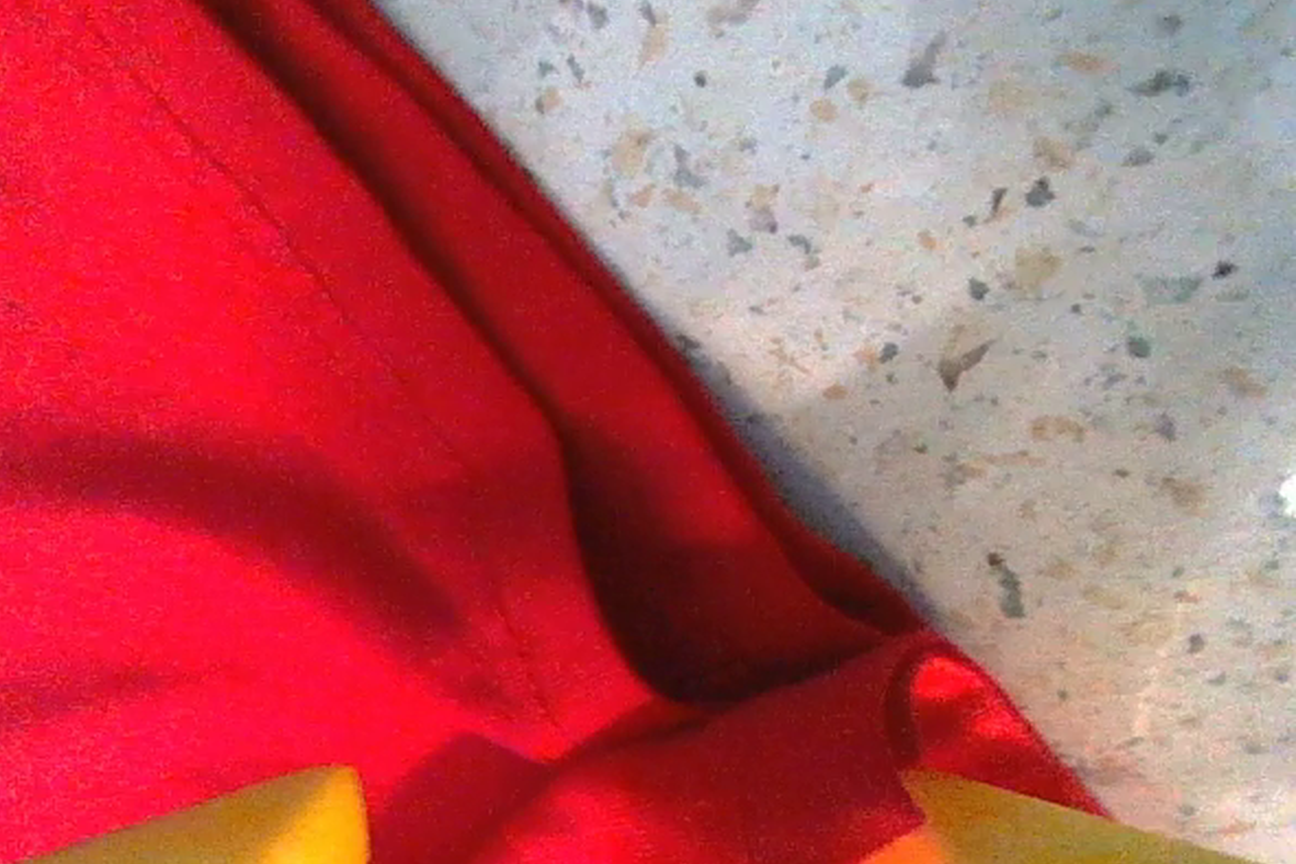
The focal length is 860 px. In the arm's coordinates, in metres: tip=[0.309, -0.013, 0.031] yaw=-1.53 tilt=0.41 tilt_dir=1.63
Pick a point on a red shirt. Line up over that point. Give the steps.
Red shirt: at (222, 395)
Going straight down, the gripper lands at: (610, 809)
Gap right in the image ~ -0.058 m
Gap up in the image ~ 0.035 m
Image right, in the arm's axes = (cos(yaw), sin(yaw)) = (cos(-1.53), sin(-1.53)) = (0.041, -0.999)
Image up, in the arm's axes = (-sin(yaw), cos(yaw)) = (0.999, 0.041)
Move = gap right * image right + gap up * image up = -0.058 * (0.041, -0.999) + 0.035 * (0.999, 0.041) = (0.033, 0.059) m
Target = tip + move = (0.309, -0.013) + (0.033, 0.059) = (0.342, 0.046) m
Distance to move = sqrt(0.033**2 + 0.059**2) = 0.068 m
Lined up before the move (within 0.02 m)? 0.068 >= 0.02, so no
